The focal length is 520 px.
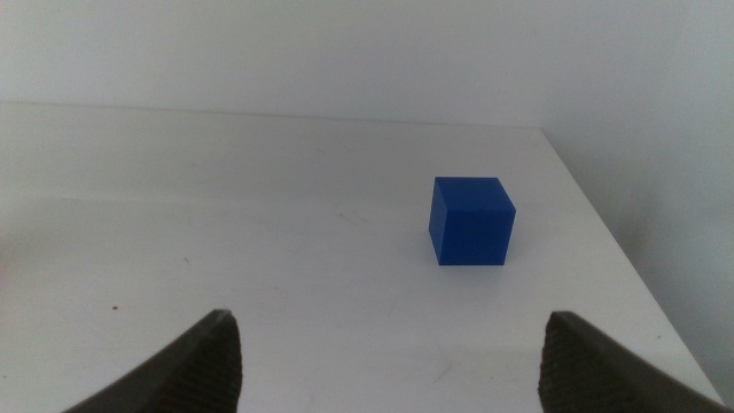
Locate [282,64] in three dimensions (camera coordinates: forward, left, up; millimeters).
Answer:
(627, 102, 170)

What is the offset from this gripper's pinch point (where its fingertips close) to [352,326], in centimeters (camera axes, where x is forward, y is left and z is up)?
(22.9, 1.6, -4.9)

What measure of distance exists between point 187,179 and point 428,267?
9.47 inches

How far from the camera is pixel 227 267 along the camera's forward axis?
1.264ft

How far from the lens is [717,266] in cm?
49.4

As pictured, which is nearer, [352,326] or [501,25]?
[352,326]

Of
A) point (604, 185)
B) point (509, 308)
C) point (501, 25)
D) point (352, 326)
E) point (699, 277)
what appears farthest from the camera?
point (604, 185)

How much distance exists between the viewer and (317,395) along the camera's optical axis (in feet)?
0.982

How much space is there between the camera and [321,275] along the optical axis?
388mm

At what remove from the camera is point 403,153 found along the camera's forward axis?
0.576 m

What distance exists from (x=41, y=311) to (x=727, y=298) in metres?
0.556

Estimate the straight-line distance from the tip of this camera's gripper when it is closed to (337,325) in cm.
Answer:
23.5

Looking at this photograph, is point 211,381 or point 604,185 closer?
point 211,381

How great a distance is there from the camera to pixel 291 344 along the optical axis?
32.9 centimetres

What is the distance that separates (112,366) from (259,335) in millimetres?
85

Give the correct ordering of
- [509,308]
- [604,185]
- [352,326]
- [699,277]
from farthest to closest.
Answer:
[604,185] → [699,277] → [509,308] → [352,326]

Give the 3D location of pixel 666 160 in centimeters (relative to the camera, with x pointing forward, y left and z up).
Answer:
(59.9, -34.4, 5.2)

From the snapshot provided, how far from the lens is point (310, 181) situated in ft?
1.654

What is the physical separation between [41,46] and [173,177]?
29.9cm

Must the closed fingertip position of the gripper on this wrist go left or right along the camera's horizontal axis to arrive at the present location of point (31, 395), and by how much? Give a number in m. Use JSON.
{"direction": "left", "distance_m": 0.189}

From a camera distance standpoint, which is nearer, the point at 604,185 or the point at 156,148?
the point at 156,148

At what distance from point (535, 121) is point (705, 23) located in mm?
200

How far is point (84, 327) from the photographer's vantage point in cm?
32.6

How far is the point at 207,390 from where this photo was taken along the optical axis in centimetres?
9.5

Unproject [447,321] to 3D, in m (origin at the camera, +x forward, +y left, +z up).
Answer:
(0.359, -0.056, -0.080)

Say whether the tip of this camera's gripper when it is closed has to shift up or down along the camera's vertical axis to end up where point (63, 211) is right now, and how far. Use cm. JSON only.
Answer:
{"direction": "up", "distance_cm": 2.7}

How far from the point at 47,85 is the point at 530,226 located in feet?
1.937
